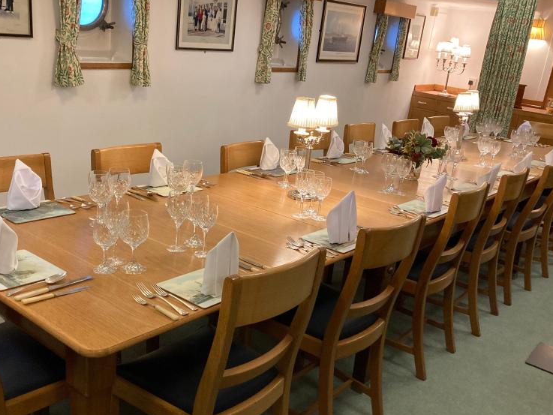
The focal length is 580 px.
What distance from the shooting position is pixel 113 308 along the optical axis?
63.1 inches

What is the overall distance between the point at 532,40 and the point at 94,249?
7011 mm

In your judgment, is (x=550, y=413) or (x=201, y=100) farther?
(x=201, y=100)

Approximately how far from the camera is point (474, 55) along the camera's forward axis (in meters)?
8.23

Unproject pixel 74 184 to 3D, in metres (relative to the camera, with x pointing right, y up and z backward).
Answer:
(-1.47, 0.16, -4.19)

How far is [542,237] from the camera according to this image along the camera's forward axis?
444 cm

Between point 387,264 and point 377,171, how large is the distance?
1700 millimetres

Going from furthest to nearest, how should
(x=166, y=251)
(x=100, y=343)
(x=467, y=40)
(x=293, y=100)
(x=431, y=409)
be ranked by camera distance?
(x=467, y=40) → (x=293, y=100) → (x=431, y=409) → (x=166, y=251) → (x=100, y=343)

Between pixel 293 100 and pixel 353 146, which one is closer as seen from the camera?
pixel 353 146

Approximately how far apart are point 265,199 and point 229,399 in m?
1.27

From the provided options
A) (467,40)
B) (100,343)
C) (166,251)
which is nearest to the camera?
(100,343)

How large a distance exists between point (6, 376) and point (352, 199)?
1359 mm

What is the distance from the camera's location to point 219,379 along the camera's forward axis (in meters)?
1.54

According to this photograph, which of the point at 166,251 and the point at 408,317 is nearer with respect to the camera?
the point at 166,251

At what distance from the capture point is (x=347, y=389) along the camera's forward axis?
2.66 metres

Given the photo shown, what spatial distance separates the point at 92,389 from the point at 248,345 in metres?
1.02

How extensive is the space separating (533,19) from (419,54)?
1495 millimetres

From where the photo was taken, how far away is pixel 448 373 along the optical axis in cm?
293

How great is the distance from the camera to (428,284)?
2.79 metres

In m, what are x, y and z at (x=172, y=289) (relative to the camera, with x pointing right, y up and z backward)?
(-0.32, -0.25, -1.74)

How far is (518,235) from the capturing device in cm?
373

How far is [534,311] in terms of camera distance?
12.5 feet

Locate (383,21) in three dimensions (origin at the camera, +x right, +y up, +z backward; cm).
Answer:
(122, 214, -684)
